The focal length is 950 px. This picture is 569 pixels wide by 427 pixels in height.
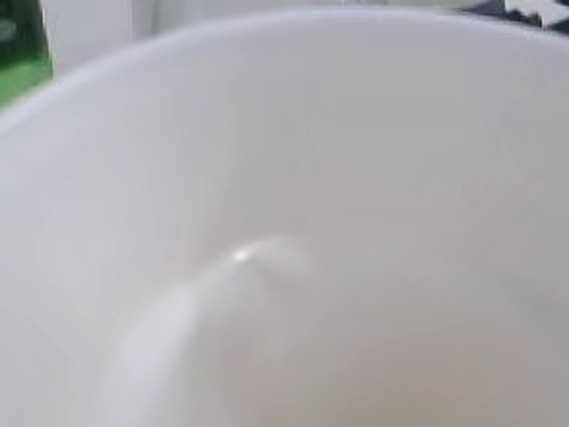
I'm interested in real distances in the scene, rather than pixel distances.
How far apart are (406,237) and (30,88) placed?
0.227 m

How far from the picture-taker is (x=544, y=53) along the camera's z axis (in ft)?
0.318

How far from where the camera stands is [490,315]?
0.344ft

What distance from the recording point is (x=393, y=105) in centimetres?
10.3

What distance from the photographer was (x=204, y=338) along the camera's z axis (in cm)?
10.4

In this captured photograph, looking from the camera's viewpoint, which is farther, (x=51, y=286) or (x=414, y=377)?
(x=414, y=377)

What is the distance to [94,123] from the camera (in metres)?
0.093

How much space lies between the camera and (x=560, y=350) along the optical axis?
10.0 centimetres

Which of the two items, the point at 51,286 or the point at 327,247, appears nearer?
the point at 51,286

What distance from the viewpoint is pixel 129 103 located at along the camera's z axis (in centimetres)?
9.5

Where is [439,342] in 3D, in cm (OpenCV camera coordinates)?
(1.8, 1.5, 10.7)

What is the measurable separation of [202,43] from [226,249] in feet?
0.074

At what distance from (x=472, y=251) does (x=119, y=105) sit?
41 mm

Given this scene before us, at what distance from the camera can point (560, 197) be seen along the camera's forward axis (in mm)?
98

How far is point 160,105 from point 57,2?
0.498 metres

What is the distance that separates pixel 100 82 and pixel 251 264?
27 mm

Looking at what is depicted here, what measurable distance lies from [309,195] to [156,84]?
0.84 inches

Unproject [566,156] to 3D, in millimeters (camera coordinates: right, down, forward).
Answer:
(29, -6, 97)

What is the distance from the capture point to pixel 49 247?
3.47 inches

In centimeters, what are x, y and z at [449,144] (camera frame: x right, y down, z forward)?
(1.8, -0.7, 10.3)
